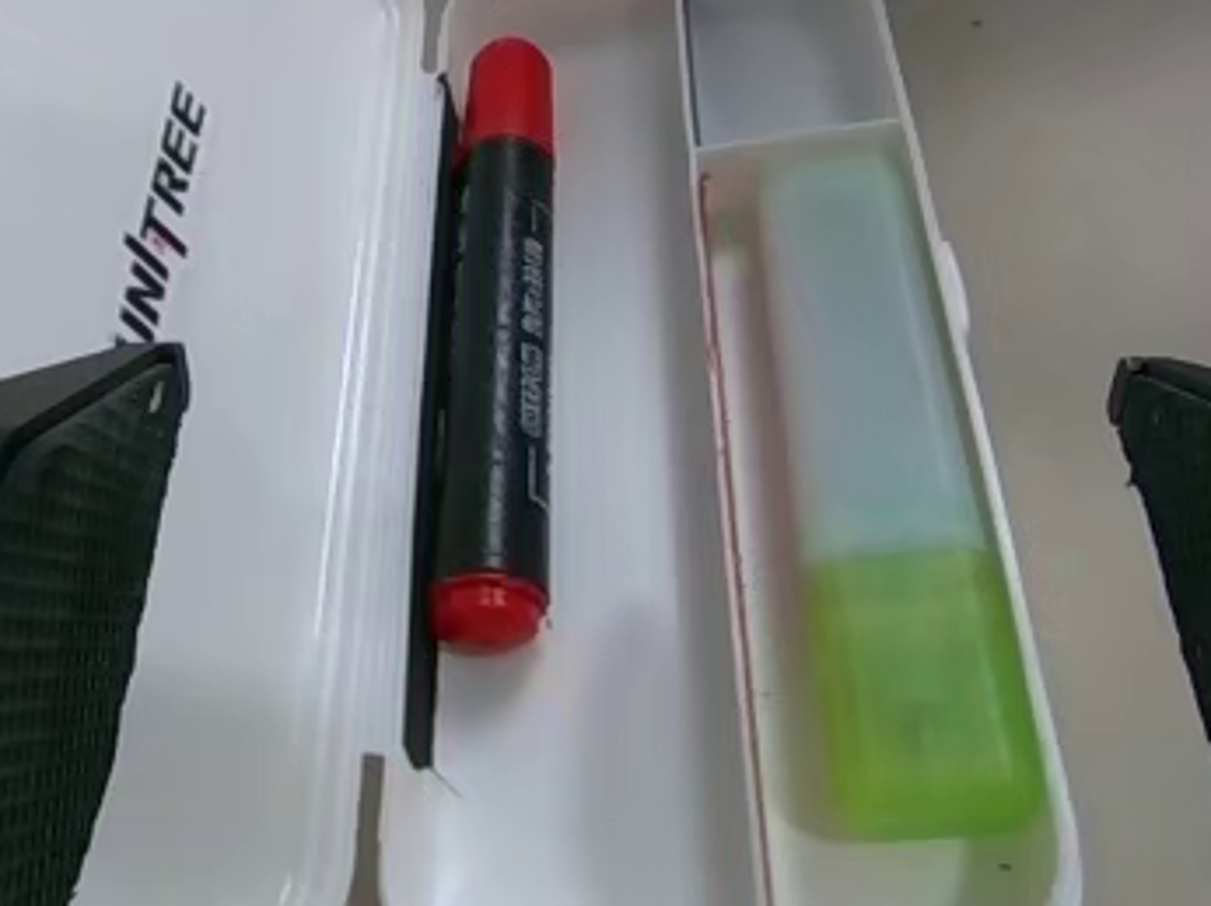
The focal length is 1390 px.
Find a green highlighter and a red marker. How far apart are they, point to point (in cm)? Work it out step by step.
Green highlighter: at (918, 655), depth ≈ 19.3 cm
Red marker: at (488, 575), depth ≈ 20.9 cm
Offset in the image plane ≈ 6.1 cm
Depth offset = 20.9 - 19.3 = 1.6 cm
Straight-line distance = √(offset in the image plane² + depth offset²) = √(6.1² + 1.6²) = 6.3 cm
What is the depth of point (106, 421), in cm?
8.7
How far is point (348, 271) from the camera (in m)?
0.234
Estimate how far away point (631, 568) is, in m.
0.215
